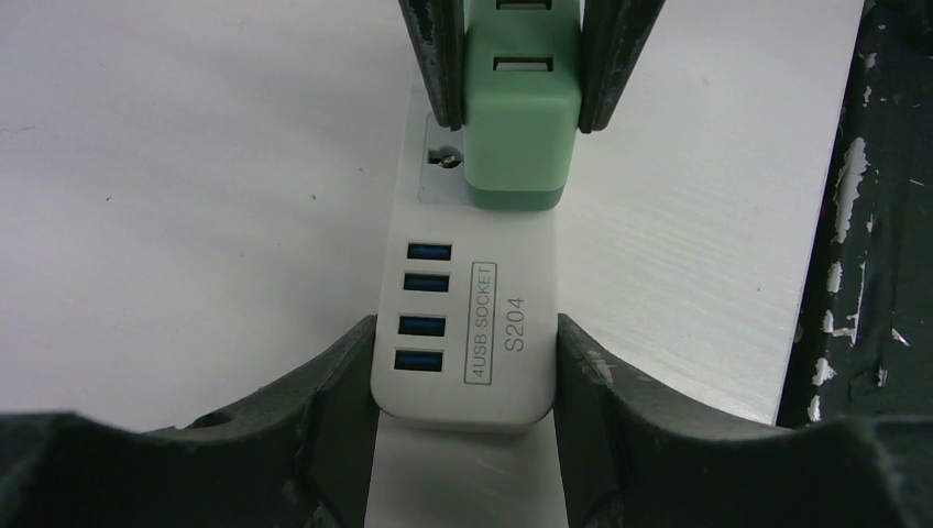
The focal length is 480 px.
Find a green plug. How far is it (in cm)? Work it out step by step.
Pixel: (523, 96)
Endpoints: (464, 105), (580, 105)
Span in pixels = 580 - 464 = 116 px
Physical span ≈ 2.3 cm
Distance = focal length · physical span / span in pixels = 480 · 2.3 / 116 = 9.5 cm
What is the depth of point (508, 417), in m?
0.116
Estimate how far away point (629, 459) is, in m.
0.074
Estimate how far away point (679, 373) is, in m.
0.150
